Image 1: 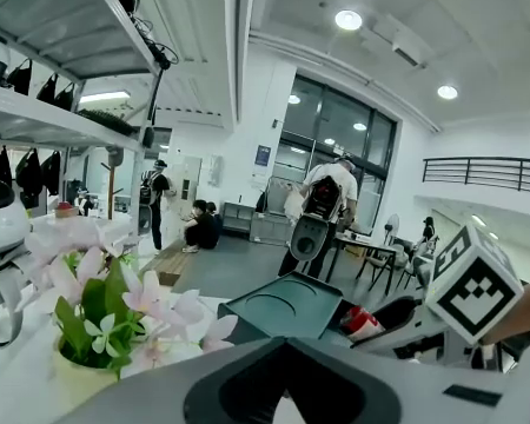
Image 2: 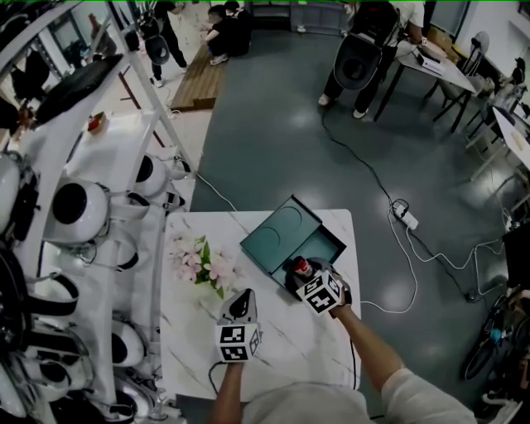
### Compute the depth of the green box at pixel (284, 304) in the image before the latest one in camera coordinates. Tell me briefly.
Roughly 0.28 meters.

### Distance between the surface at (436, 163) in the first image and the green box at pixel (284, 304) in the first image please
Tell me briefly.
Just about 6.79 meters.

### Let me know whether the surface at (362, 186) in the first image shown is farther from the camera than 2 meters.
yes

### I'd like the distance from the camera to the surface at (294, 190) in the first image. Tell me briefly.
About 4.31 meters.

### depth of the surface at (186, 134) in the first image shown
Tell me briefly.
Looks like 3.96 meters.

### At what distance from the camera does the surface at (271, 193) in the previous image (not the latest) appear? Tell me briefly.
Somewhere near 4.28 meters.

